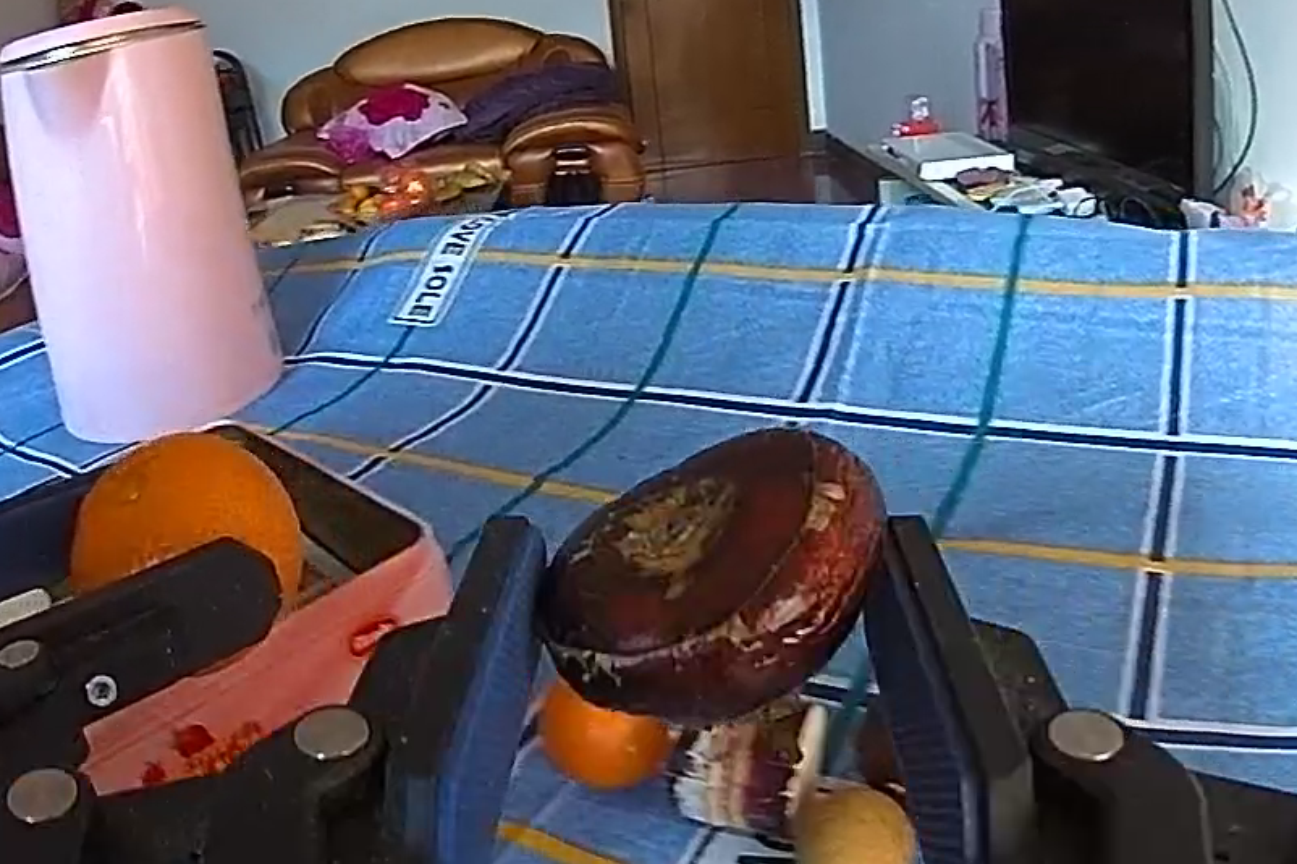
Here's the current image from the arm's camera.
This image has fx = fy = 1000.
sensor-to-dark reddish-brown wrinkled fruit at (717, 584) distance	4 inches
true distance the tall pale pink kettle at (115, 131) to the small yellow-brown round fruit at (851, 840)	17 inches
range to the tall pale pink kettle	17 inches
